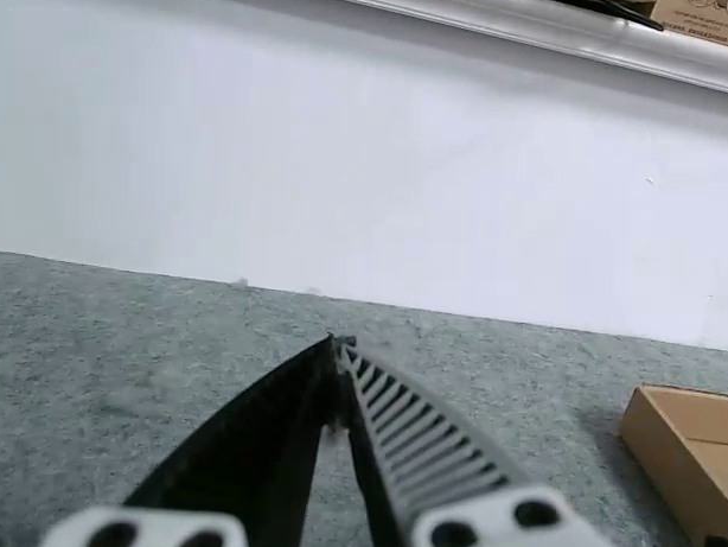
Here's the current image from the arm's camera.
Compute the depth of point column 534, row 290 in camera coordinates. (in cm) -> Around 49.6 centimeters.
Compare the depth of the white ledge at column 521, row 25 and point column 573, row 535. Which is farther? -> The white ledge at column 521, row 25.
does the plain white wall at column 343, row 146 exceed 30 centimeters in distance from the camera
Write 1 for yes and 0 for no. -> 1
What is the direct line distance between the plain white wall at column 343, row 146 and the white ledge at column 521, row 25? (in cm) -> Around 15.2 centimeters.
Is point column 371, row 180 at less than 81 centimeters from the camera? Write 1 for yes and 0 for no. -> 1
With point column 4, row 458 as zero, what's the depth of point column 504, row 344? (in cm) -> Around 20.5 centimeters.
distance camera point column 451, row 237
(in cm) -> Around 46.4 centimeters.
